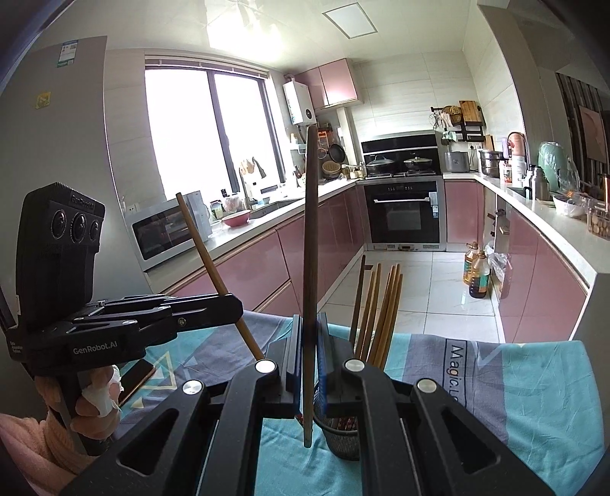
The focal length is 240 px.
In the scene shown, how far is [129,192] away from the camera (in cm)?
94.2

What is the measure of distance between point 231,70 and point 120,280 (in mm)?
2007

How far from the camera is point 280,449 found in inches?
8.90

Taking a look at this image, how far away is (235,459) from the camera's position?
39 millimetres

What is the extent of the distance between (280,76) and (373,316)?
271.5cm

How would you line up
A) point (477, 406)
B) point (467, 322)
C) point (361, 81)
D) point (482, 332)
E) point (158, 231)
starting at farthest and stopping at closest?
point (361, 81) > point (467, 322) > point (482, 332) > point (158, 231) > point (477, 406)

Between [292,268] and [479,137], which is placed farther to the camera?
[479,137]

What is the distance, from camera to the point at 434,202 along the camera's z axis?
1.872 metres

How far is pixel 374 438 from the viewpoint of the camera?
45 mm

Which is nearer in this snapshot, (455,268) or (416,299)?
(416,299)

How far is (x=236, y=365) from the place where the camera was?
1.262 ft

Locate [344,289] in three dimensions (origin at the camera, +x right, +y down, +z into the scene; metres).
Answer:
(0.307, 0.201, 1.892)

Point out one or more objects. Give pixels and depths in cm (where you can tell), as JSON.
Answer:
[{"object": "black mesh holder", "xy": [343, 438]}, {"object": "darker chopstick", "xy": [311, 228], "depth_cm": 9.4}]

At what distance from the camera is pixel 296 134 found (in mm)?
2166

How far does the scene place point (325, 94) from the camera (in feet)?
6.895

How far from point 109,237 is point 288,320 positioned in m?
0.530

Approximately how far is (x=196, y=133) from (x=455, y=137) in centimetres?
242.6

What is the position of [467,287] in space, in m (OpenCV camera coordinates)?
(1.220, 0.172, 1.466)
